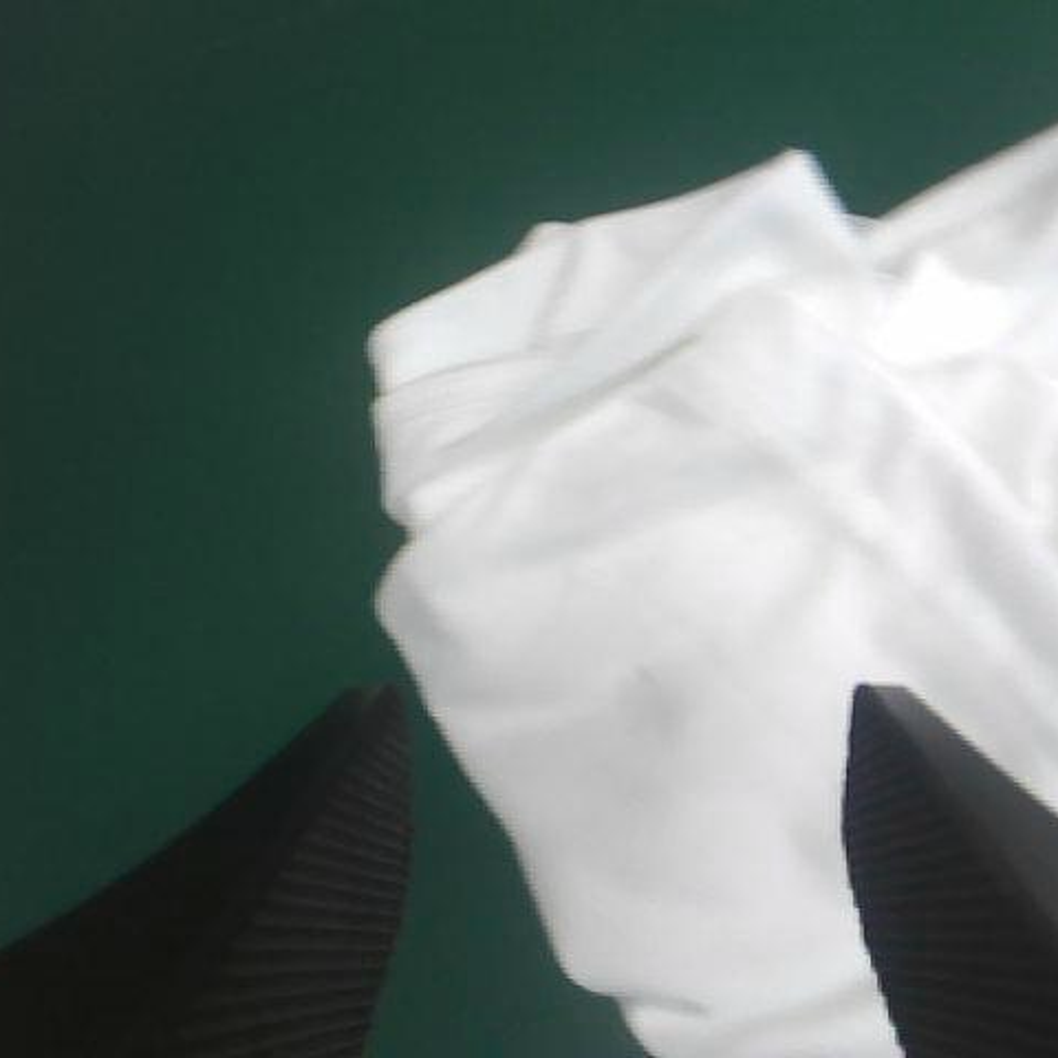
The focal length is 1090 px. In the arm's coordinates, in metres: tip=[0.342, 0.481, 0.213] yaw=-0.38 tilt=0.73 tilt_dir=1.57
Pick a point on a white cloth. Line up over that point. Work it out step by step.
White cloth: at (748, 450)
Where the gripper would land: (780, 794)
Error right in the picture ≈ -0.003 m
Error up in the picture ≈ 0.073 m
Picture right, in the arm's axes = (cos(yaw), sin(yaw)) = (cos(-0.38), sin(-0.38)) = (0.929, -0.371)
Picture up, in the arm's axes = (-sin(yaw), cos(yaw)) = (0.371, 0.929)
Move = error right × picture right + error up × picture up = -0.003 × (0.929, -0.371) + 0.073 × (0.371, 0.929) = (0.024, 0.069) m
New position = tip + move = (0.342, 0.481) + (0.024, 0.069) = (0.366, 0.550) m
Length of the move = √(0.024² + 0.069²) = 0.073 m
Lined up before the move (within 0.02 m)? 0.073 ≥ 0.02, so no
